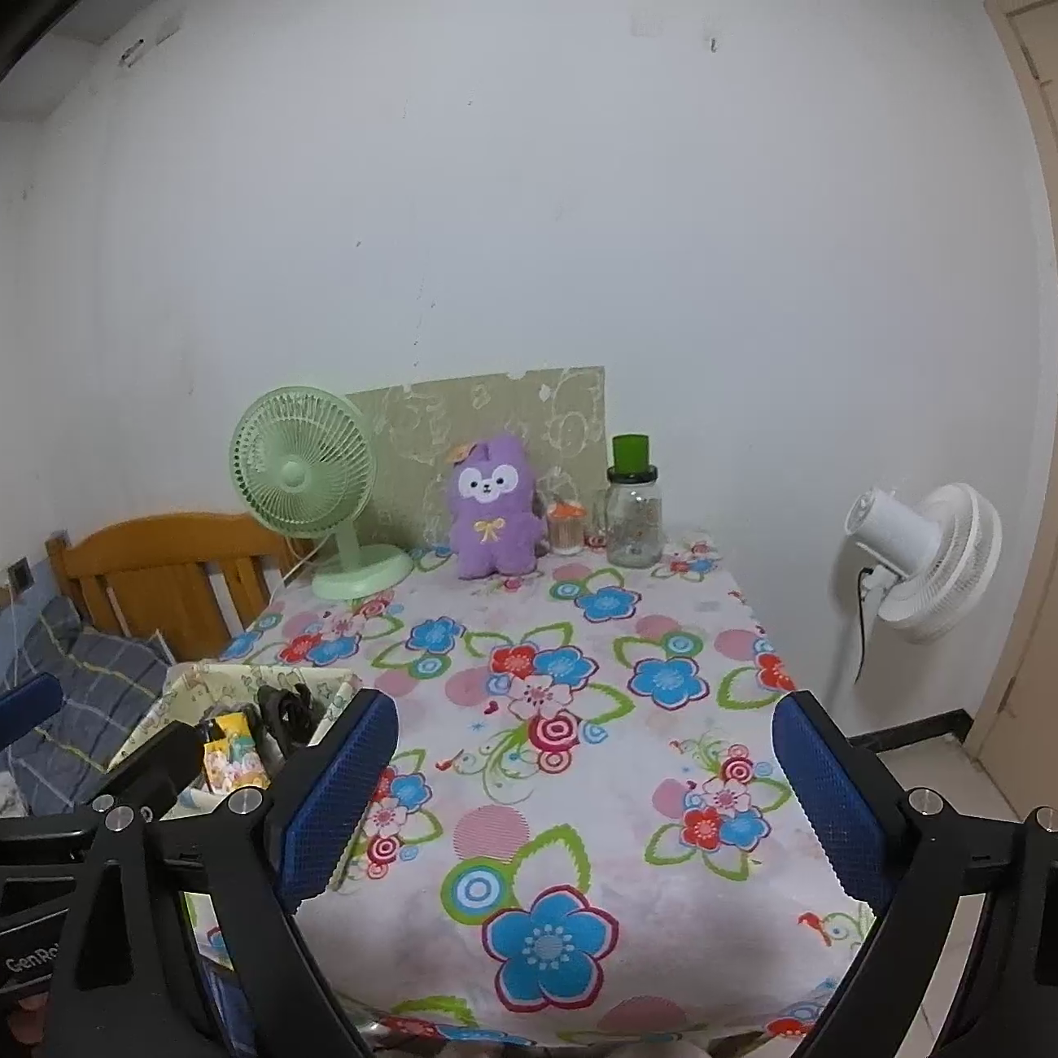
> Suppose the robot picks up the green desk fan @ (300, 446), then the purple plush toy. Which way does its hand move between the picks, left or right?
1. right 2. left
1
> Which way, left or right in the image, would the green desk fan @ (300, 446) be shoved if the purple plush toy were pushed straight into it?
1. left 2. right
1
